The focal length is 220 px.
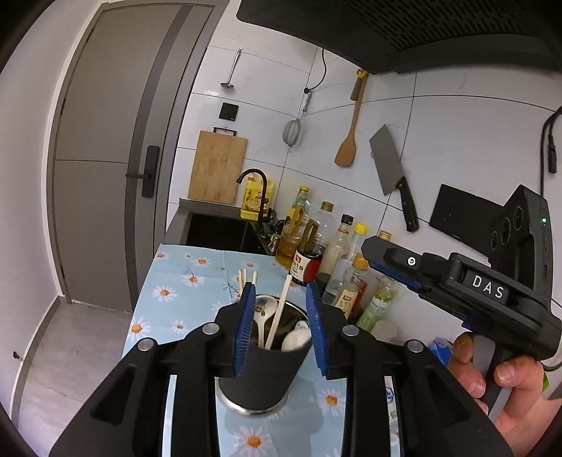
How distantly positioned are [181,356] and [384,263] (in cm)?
13.4

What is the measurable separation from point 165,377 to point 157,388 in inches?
0.40

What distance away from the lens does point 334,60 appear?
74.9cm

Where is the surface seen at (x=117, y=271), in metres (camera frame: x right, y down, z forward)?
(-1.073, 0.234, 1.104)

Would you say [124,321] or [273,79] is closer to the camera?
[273,79]

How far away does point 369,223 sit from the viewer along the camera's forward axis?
54.2cm

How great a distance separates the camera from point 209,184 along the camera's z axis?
107.7 centimetres

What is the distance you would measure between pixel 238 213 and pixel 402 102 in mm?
950

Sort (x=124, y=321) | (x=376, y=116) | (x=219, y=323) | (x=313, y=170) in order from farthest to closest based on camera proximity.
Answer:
(x=124, y=321), (x=313, y=170), (x=376, y=116), (x=219, y=323)

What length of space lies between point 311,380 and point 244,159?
105.7 centimetres

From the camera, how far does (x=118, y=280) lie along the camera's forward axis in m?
1.13

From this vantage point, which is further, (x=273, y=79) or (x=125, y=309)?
(x=125, y=309)

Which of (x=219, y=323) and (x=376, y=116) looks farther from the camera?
(x=376, y=116)

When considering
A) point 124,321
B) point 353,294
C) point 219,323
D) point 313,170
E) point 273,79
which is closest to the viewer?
point 219,323

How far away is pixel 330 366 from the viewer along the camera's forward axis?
6.8 centimetres

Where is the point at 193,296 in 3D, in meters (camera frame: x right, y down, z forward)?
(-0.212, 0.146, 0.470)

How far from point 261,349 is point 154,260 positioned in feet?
1.65

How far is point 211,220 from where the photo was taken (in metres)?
1.08

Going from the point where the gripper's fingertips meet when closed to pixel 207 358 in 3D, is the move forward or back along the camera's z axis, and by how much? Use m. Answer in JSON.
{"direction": "back", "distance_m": 0.064}

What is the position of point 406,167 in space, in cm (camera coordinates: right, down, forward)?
(29.1, -16.0, 43.2)

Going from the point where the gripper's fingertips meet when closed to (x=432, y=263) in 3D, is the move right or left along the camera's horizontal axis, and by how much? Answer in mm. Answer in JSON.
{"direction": "right", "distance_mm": 91}

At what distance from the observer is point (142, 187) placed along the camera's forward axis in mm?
987

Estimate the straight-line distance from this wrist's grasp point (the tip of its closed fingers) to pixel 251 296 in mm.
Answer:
25

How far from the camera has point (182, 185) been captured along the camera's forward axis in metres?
1.06

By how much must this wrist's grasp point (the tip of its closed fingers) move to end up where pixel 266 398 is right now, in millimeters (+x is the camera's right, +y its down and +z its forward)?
(-21, 183, 100)

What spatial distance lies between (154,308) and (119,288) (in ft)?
3.77

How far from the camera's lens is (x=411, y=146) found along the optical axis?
0.41 m
